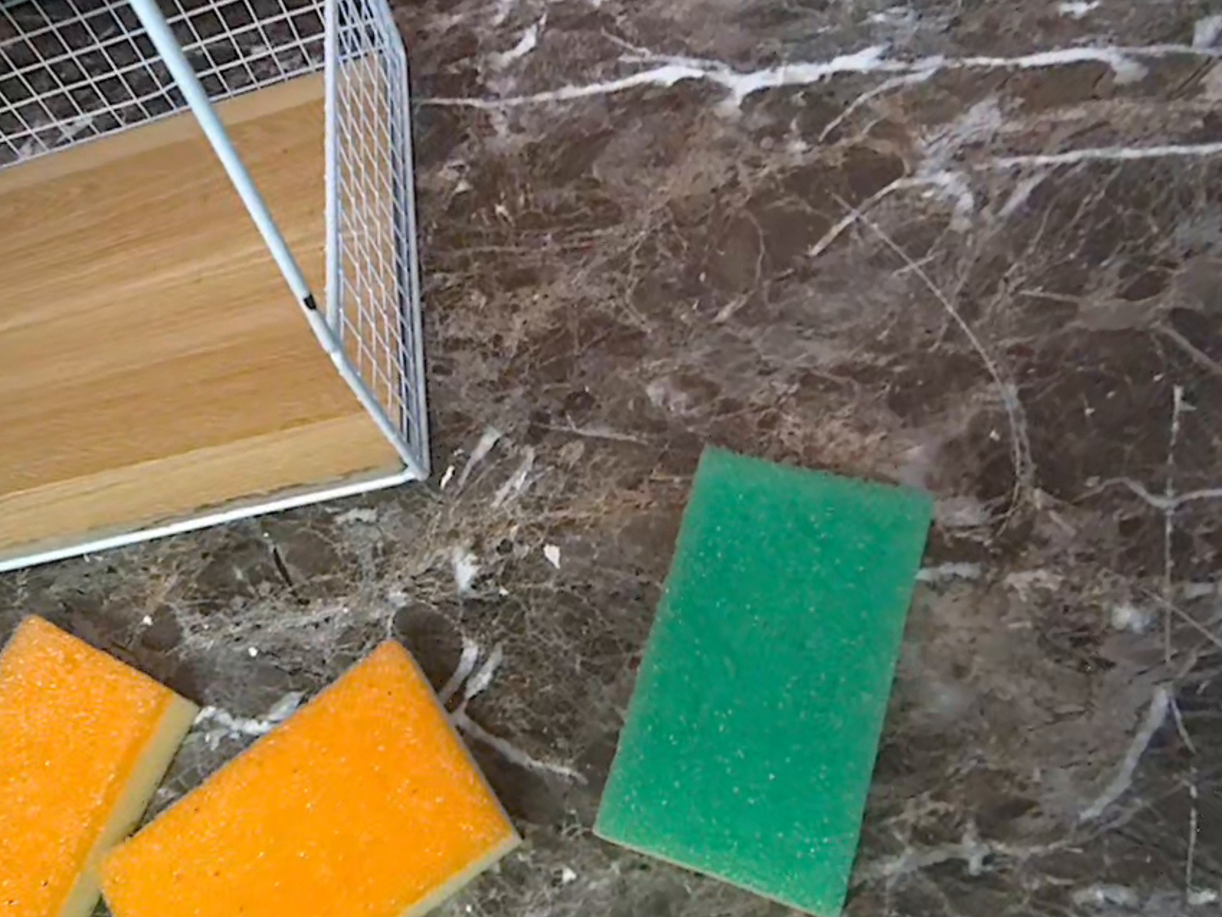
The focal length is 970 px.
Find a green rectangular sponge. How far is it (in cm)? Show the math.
Pixel: (759, 703)
Endpoints: (717, 877), (808, 471)
Size in the image = sqrt((808 - 717)^2 + (877 - 471)^2) = 416 px
Physical size: about 11.3 cm
Distance = focal length * physical size / size in the image = 970 * 11.3 / 416 = 26.3 cm
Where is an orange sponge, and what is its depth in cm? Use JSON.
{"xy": [346, 824], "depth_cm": 29.2}
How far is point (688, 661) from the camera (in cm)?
28.1
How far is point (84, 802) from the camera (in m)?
0.32
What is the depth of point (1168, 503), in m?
0.28
